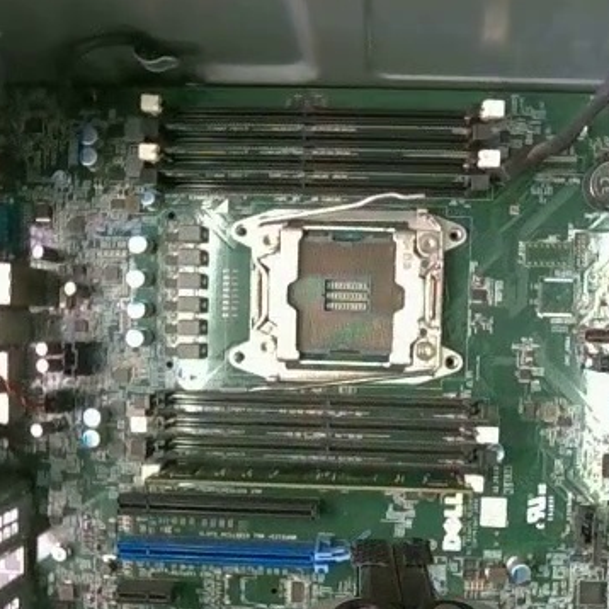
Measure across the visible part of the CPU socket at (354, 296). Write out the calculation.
True size ~ 8.4 cm
Endpoints: (250, 294), (441, 299)
Size in the image = sqrt((441 - 250)**2 + (299 - 294)**2) = 191 px
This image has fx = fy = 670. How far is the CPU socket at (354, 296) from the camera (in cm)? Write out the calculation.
Distance = focal length * true size / size in the image = 670 * 8.4 / 191 = 29.5 cm
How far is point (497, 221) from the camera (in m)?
0.294
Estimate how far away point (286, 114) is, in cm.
29.3
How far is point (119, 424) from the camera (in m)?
0.305
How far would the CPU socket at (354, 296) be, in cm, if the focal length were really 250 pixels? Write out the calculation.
Distance = focal length * true size / size in the image = 250 * 8.4 / 191 = 11.0 cm
